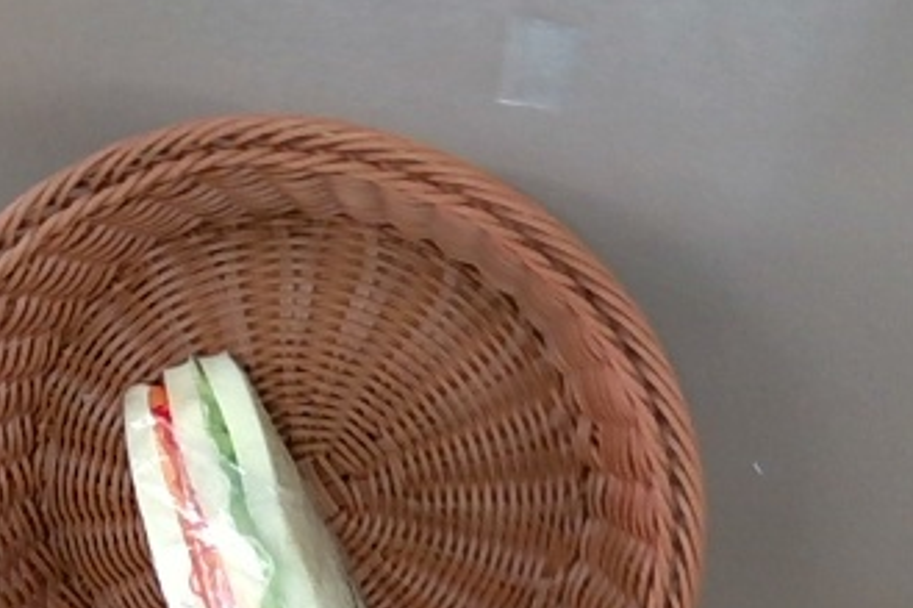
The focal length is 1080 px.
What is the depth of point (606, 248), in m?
0.40
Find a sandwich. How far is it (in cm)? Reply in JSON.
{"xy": [245, 576], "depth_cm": 35.5}
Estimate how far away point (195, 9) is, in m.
0.39
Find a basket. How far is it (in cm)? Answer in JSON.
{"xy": [550, 279], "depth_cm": 34.8}
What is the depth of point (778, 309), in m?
0.40
